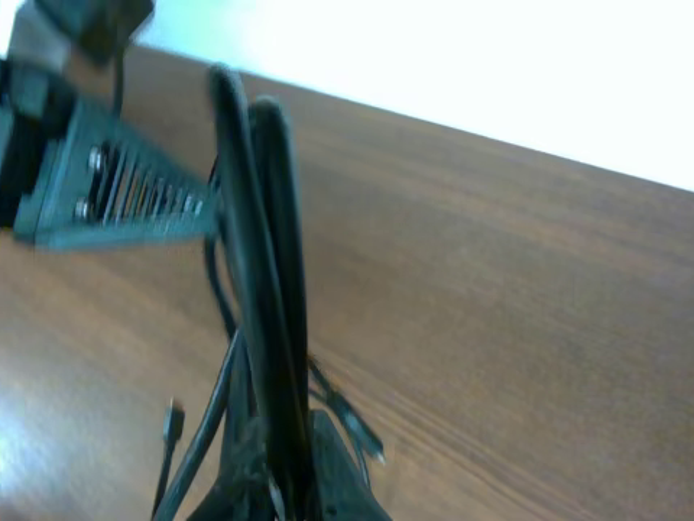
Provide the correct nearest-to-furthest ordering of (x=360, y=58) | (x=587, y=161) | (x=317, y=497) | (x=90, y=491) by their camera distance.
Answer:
(x=317, y=497) < (x=90, y=491) < (x=587, y=161) < (x=360, y=58)

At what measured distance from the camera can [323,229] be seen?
58.7cm

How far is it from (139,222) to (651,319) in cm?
49.3

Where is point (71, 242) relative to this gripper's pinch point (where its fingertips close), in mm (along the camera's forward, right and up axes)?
(88, -103, 42)

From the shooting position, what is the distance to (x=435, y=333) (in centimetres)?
49.5

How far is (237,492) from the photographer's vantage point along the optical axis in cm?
6.0

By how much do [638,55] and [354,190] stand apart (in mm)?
330

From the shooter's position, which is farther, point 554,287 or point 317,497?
point 554,287

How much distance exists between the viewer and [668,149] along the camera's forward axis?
0.564m

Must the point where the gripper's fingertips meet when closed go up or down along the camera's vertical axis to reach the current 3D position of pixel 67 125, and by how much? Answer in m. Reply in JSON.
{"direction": "up", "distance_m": 0.089}

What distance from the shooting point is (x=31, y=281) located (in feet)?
1.861

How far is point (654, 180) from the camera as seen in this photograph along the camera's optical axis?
23.48 inches

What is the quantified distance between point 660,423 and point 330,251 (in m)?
0.353

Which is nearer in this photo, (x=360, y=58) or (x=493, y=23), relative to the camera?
(x=493, y=23)

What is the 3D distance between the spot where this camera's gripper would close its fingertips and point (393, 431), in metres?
0.369

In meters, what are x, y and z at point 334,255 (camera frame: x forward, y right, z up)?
(0.561, -0.016, 0.006)

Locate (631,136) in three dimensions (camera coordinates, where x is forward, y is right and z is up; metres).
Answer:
(0.572, 0.324, 0.142)

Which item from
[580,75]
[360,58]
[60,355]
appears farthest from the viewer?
[360,58]

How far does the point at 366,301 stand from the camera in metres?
0.522

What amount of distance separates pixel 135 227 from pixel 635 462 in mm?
437

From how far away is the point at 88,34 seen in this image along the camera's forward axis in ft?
0.611

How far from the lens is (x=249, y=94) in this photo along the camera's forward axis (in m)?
0.768

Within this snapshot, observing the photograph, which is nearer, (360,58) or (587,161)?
(587,161)

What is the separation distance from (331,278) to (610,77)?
1.227 ft

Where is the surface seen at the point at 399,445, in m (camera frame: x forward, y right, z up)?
(0.431, 0.046, -0.167)

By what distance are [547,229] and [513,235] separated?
3.9cm

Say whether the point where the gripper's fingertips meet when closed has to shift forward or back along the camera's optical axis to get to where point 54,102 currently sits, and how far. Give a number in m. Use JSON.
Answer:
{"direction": "forward", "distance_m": 0.069}
